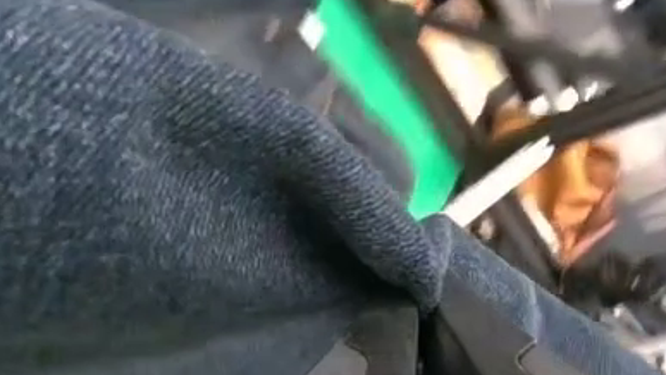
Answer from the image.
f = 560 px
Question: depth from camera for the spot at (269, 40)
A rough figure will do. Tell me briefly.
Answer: Close to 437 millimeters.

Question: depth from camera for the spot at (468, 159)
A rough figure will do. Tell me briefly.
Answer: Close to 677 millimeters.

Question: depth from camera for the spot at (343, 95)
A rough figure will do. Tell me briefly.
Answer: Close to 459 millimeters.

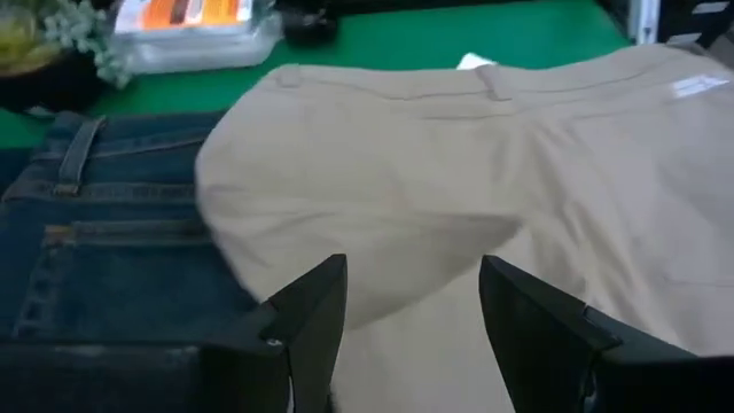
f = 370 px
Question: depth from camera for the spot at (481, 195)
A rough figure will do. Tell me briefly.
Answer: Close to 272 millimeters.

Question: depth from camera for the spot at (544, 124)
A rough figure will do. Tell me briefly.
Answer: Close to 311 millimeters.

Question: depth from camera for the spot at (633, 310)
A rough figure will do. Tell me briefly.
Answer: Close to 232 millimeters.

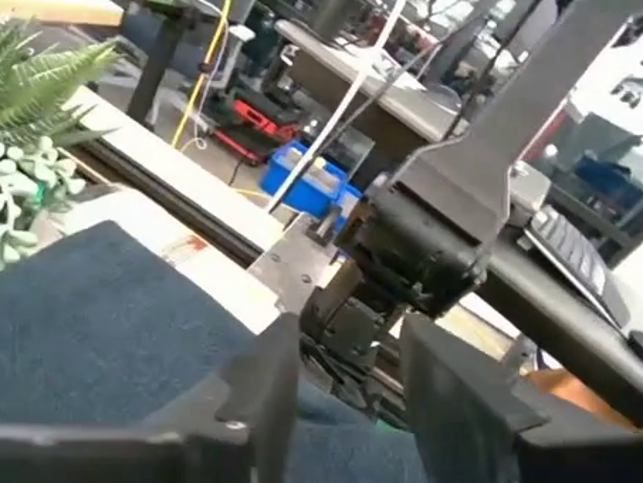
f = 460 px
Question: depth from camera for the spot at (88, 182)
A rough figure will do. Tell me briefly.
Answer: Close to 359 millimeters.

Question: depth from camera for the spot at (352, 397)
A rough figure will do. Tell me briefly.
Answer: Close to 313 millimeters.

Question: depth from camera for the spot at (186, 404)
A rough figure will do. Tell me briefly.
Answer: Close to 61 millimeters.

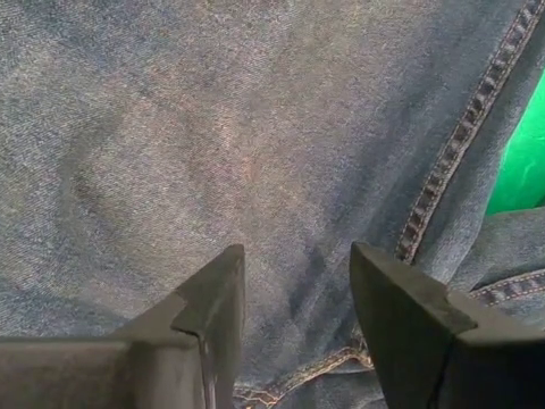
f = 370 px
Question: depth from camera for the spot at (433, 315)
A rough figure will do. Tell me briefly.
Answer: Close to 65 millimeters.

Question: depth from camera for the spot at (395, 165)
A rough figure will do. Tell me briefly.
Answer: Close to 185 millimeters.

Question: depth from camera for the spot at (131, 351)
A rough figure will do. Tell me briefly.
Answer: Close to 35 millimeters.

